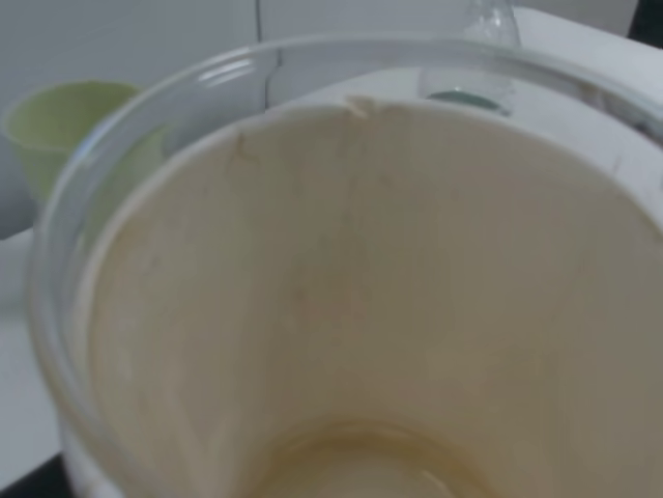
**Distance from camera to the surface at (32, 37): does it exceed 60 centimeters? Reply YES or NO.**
NO

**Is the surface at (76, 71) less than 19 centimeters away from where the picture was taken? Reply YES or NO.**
NO

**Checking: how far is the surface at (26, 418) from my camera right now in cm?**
27.6 centimeters from the camera.

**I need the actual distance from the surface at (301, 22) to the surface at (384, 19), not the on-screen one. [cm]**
About 12.4 centimeters apart.

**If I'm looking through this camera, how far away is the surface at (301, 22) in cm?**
It's about 57.4 centimeters away.

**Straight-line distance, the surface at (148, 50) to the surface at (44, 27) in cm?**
About 8.1 centimeters.

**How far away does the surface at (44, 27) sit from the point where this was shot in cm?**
About 40.4 centimeters from the camera.

